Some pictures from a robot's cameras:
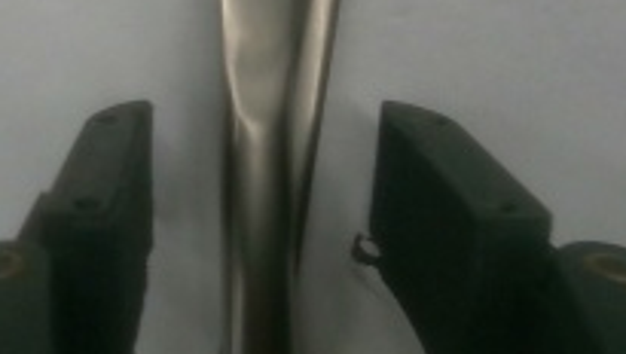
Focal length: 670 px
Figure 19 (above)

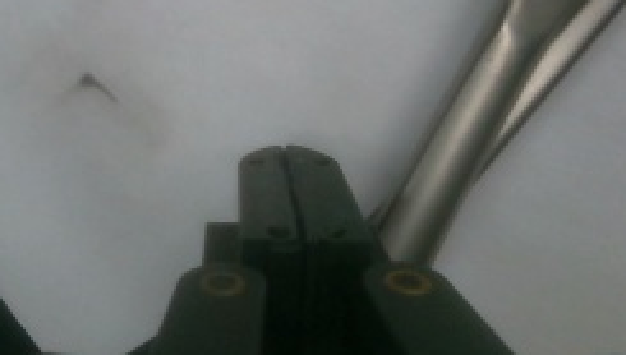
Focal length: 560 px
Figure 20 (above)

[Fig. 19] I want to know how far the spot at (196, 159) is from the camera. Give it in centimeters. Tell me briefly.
Depth: 11.5 cm.
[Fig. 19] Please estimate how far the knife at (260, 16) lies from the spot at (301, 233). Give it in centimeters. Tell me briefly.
Close to 3.8 cm.
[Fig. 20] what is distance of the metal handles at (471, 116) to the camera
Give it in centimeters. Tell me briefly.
Looks like 11.0 cm.
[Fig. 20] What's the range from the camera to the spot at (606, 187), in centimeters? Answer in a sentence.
It's 11.1 cm away.
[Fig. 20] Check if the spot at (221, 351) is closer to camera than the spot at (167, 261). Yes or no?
yes
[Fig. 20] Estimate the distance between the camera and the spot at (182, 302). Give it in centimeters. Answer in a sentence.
That's 6.4 cm.
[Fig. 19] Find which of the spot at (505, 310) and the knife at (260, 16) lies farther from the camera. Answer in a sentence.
The knife at (260, 16) sits farther back.
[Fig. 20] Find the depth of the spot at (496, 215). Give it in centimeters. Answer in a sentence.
It's roughly 11.2 cm from the lens.
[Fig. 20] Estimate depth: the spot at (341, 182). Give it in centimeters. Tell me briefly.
About 8.8 cm.
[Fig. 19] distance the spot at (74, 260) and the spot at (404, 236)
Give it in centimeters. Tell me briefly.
Close to 4.2 cm.
